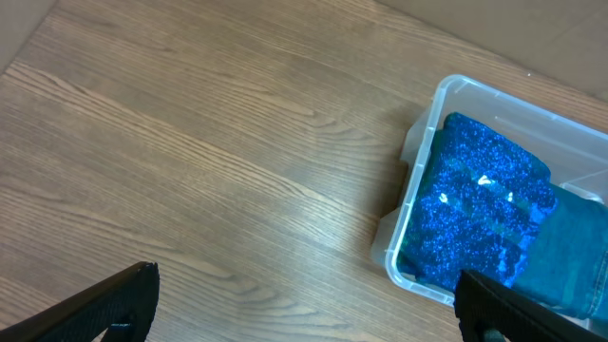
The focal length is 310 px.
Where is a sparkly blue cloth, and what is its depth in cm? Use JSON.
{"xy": [486, 200], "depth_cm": 37.0}
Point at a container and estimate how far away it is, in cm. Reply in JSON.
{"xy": [568, 145], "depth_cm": 42.7}
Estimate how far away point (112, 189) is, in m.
0.456
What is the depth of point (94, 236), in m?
0.440
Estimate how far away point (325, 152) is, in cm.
49.8
